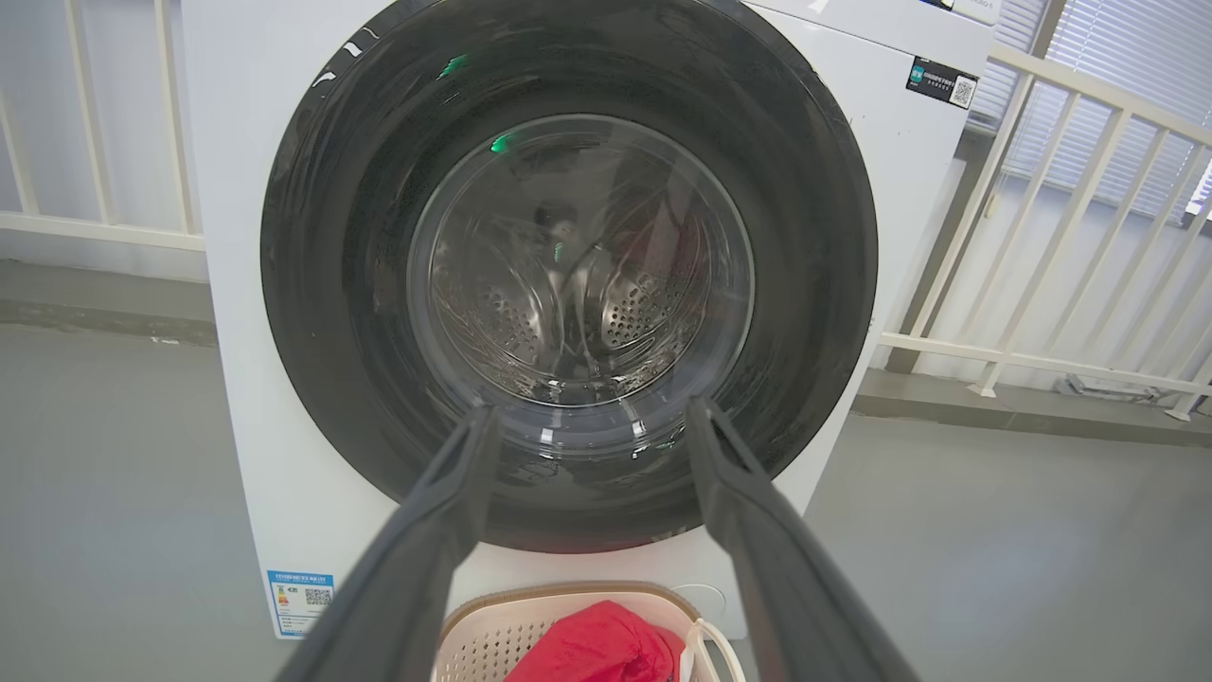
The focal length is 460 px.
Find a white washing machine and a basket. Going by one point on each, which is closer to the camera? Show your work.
White washing machine: at (553, 200), depth ≈ 36.4 cm
Basket: at (498, 623), depth ≈ 46.1 cm
Depths: 36.4 < 46.1
Answer: white washing machine
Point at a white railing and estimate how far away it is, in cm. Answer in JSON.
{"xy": [149, 235], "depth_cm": 91.9}
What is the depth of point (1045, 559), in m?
0.862
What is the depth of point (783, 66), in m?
0.296
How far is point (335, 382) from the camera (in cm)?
35.3
